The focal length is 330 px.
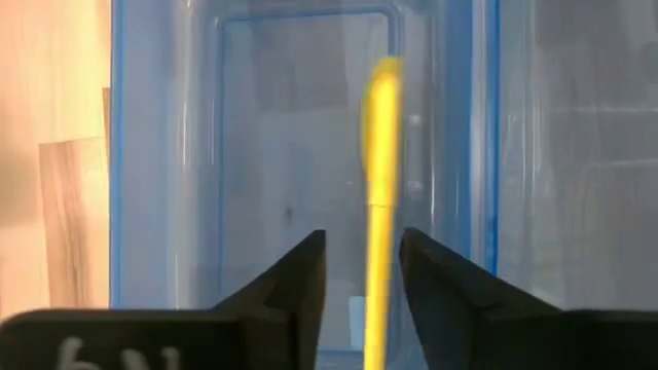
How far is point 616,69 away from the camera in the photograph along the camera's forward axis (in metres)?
0.139

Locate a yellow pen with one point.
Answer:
(378, 154)

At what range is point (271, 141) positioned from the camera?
16.4 cm

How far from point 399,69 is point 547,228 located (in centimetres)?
9.5

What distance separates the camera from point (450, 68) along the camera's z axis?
149 millimetres

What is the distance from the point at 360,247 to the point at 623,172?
115 mm

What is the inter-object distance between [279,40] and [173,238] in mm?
113

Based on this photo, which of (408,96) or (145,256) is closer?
(408,96)

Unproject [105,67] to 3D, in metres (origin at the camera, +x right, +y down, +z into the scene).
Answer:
(-0.124, -0.065, 0.181)

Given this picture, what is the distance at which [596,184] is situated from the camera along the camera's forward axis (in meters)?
0.140

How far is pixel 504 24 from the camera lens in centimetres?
14.5

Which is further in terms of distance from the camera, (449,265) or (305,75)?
(305,75)

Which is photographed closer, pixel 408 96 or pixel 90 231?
pixel 408 96

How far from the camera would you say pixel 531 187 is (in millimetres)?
144

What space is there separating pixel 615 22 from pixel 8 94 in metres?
0.310

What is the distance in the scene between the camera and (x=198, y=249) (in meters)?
0.169

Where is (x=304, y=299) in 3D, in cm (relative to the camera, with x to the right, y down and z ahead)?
(-0.6, 2.3, 6.8)

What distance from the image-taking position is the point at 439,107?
15.0 centimetres

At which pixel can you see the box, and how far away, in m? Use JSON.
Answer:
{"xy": [165, 154], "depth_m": 0.171}
